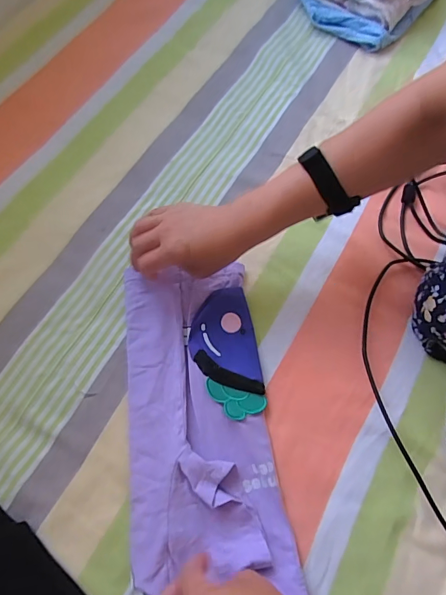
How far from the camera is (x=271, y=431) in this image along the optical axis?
45.7cm

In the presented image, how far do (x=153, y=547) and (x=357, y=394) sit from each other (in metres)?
0.27

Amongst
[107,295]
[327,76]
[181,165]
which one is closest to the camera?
[107,295]

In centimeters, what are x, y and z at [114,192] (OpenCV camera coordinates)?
(-15.7, -15.2, 55.6)

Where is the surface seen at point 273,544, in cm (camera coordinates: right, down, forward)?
(5.0, 24.8, 41.1)

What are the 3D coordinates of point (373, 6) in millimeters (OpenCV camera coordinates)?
(254, -494, 651)

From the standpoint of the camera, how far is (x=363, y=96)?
655 millimetres

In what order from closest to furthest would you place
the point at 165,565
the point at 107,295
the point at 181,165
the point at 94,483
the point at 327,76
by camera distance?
the point at 165,565 → the point at 94,483 → the point at 107,295 → the point at 181,165 → the point at 327,76

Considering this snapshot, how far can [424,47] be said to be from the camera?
0.69 m

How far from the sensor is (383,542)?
0.42m

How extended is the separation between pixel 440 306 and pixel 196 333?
0.28 m

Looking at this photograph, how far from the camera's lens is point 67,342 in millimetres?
485

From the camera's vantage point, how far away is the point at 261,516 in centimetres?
42.2

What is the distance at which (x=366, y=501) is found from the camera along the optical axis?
43.6 cm

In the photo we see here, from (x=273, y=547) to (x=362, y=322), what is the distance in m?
0.27

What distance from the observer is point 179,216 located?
1.397 ft

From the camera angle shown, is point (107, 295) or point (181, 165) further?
point (181, 165)

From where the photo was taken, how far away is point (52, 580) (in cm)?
39.6

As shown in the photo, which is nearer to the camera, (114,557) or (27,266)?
(114,557)

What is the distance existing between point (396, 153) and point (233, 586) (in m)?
0.39

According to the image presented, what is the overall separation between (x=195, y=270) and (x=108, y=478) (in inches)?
9.76

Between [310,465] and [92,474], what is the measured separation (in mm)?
239

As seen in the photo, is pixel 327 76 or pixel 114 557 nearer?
pixel 114 557
